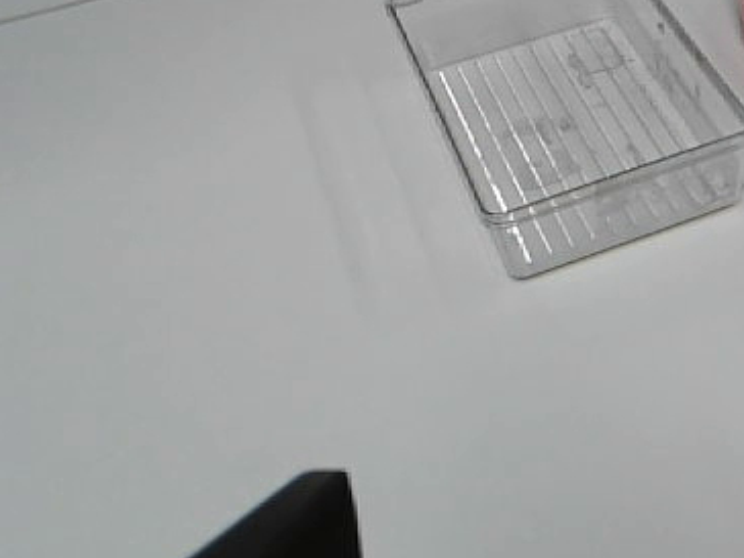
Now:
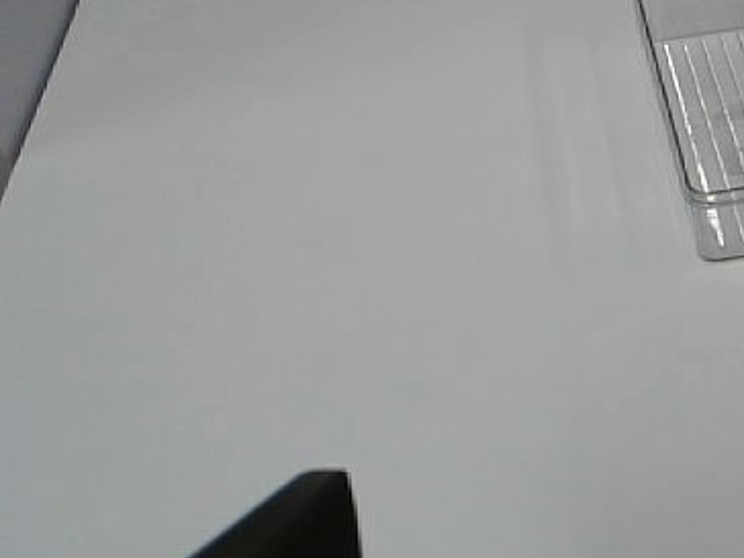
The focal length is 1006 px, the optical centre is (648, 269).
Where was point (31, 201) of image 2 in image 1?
out of view
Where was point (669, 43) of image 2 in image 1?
[443, 71]
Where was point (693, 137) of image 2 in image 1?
[484, 160]
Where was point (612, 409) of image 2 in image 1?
[446, 448]
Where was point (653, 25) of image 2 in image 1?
[422, 55]
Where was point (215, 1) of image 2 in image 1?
out of view
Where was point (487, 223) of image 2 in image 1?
[283, 284]
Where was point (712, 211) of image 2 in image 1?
[513, 230]
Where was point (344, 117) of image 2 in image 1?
[106, 201]
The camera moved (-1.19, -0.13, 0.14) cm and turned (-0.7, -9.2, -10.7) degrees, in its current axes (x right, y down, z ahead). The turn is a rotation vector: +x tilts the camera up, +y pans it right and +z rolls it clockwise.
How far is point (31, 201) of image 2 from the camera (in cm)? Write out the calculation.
In image 1: out of view, so can't triangulate
Estimated depth ≈ 52.1 cm
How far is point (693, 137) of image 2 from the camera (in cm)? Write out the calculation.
In image 1: (484, 160)
Lens distortion: small
With the camera's turn undone = (484, 160) rotated by (0.7, 9.2, 10.7) degrees = (670, 136)
Disparity in x = 670 - 693 = -23 px
Pixels from centre = 670 - 648 = 22 px
Depth = (focal length * move right - pixels from centre * move ahead) / disparity = (1006 * (-1.19) - 22 * 0.14) / (-23) = (-1197.14 - 3.08) / (-23) = -1200.22 / (-23) = 52.2 cm
